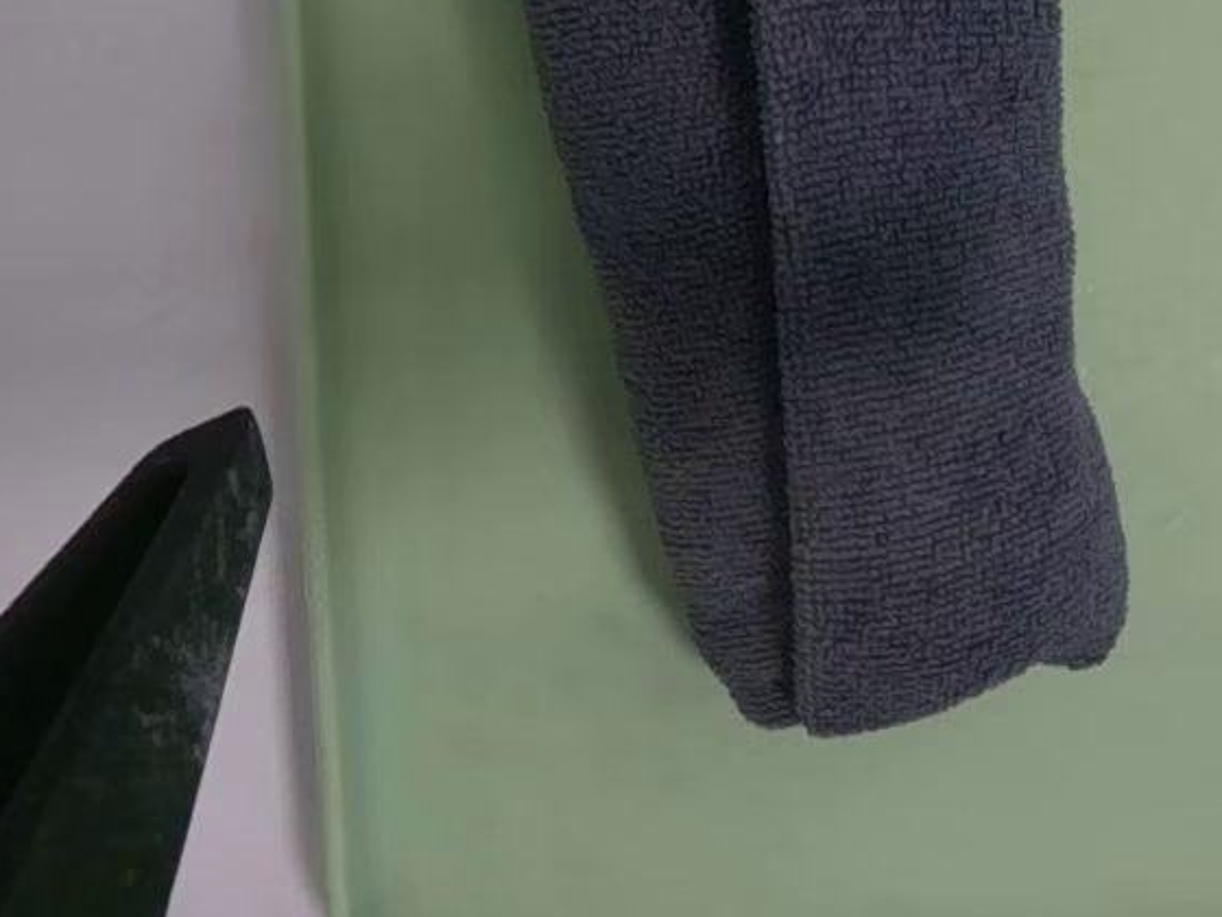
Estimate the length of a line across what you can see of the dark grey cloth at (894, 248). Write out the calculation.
Real size ≈ 6.1 cm
Edges: (601, 288), (1070, 225)
Size in pixels = √((1070 - 601)² + (288 - 225)²) = 473 px
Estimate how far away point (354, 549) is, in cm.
20.9
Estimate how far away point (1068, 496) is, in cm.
17.9
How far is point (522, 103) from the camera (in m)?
0.20
